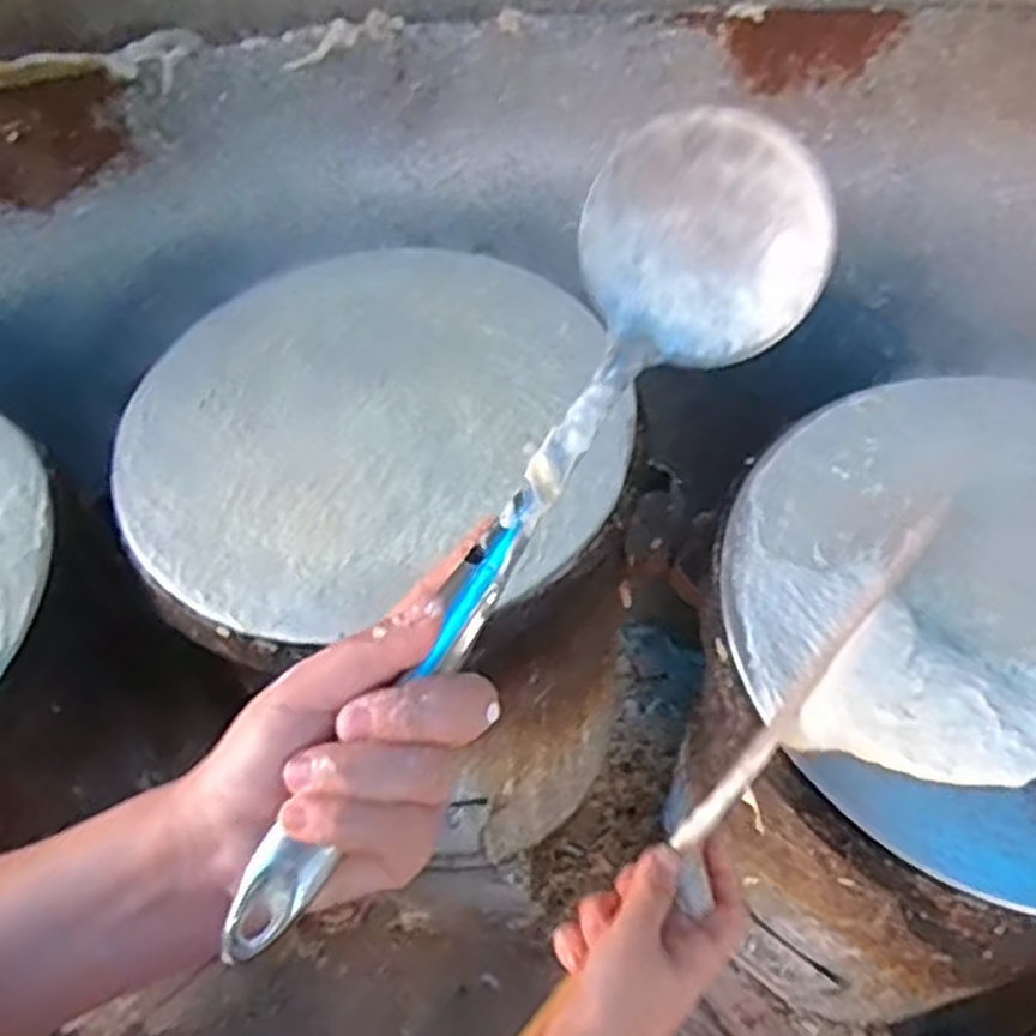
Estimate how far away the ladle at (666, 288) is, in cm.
33.6
